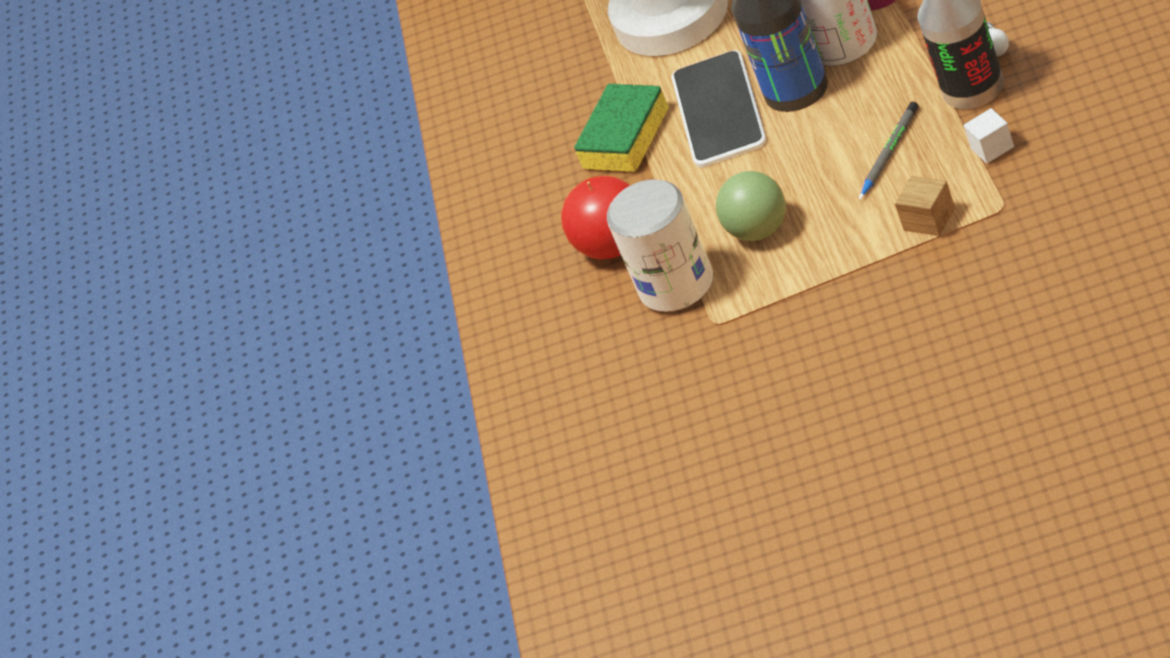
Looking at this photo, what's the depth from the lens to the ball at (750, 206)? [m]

The depth is 2.94 m.

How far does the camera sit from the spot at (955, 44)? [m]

It's 2.97 m away.

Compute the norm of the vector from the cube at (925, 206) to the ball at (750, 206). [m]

I get 0.17 m.

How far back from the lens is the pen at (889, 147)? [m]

Looks like 3.01 m.

